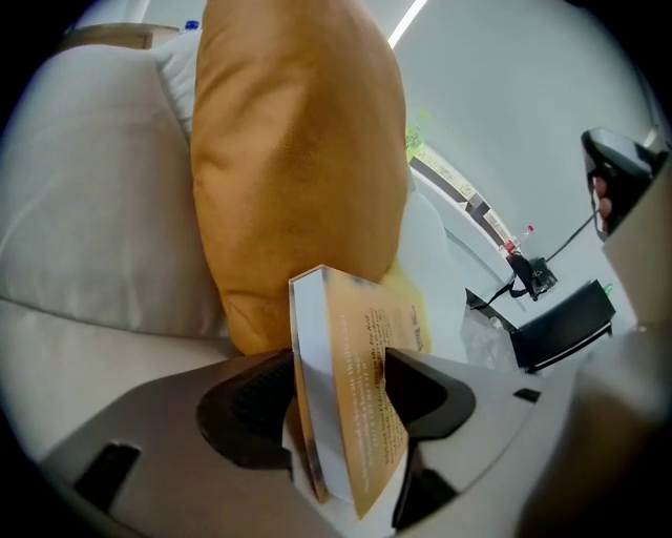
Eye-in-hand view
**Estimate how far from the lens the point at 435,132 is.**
The camera is 47.9 cm from the point at 435,132.

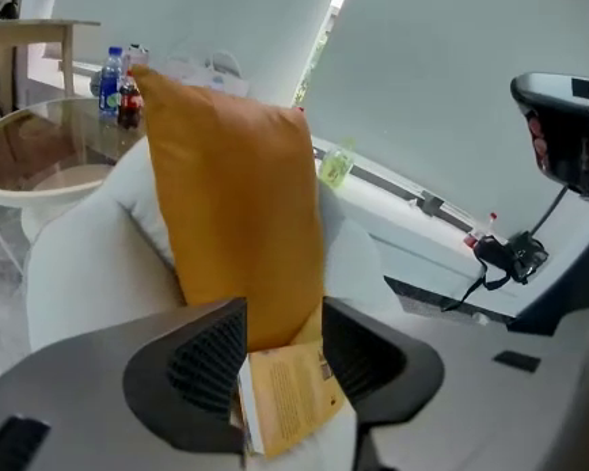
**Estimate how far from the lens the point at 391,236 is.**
The camera is 78.2 cm from the point at 391,236.

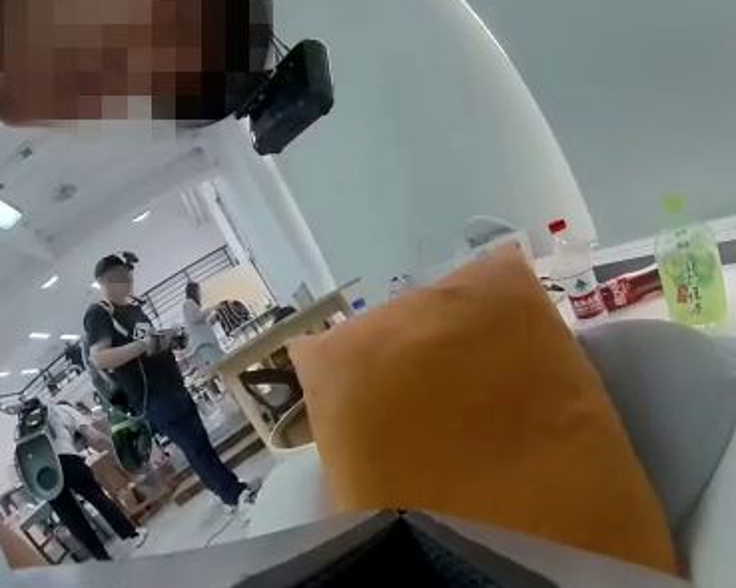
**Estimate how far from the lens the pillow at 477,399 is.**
The camera is 28.2 cm from the pillow at 477,399.

